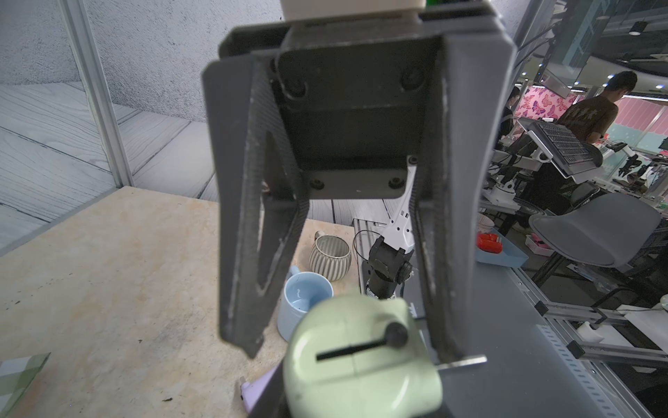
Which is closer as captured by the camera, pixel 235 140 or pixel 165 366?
pixel 235 140

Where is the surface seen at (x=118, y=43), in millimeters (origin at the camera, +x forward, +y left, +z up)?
(564, 540, 404)

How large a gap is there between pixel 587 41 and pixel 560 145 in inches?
8.56

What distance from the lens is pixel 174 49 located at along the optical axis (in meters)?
0.579

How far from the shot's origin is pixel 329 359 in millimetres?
62

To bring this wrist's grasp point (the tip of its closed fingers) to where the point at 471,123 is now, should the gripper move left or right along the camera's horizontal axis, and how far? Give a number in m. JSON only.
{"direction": "right", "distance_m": 0.033}

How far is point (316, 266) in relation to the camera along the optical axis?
1.789 feet

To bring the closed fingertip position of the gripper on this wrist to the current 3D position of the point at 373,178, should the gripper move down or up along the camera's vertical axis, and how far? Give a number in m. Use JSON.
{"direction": "up", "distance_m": 0.070}

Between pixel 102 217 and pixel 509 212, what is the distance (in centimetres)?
157.6

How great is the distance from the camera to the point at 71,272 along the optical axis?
1.424 ft

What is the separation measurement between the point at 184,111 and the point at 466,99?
31.39 inches

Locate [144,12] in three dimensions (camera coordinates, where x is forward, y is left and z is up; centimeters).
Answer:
(54.1, 45.9, 45.3)

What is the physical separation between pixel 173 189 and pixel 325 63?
2.772 feet

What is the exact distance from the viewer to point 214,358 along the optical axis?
1.217 ft

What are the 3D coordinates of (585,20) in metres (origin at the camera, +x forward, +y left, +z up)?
(0.483, -0.502, 0.391)

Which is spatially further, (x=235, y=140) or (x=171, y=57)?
(x=171, y=57)

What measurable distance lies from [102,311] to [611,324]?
1.205 meters

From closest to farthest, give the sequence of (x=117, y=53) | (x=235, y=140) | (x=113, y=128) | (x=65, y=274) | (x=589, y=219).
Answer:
1. (x=235, y=140)
2. (x=65, y=274)
3. (x=117, y=53)
4. (x=113, y=128)
5. (x=589, y=219)

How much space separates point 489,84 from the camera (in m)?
0.061

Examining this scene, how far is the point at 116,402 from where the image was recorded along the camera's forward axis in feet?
1.000

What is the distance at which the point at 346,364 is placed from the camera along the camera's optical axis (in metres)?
0.059

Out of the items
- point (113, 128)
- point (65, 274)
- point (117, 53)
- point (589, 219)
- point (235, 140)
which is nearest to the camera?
point (235, 140)

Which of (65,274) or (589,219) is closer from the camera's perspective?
(65,274)

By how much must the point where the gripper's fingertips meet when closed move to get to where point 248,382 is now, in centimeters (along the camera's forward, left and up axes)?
(23.9, 13.5, -16.6)

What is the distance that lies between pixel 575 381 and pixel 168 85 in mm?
1158

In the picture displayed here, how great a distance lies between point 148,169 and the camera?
69.8cm

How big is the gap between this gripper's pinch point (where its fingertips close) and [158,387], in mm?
386
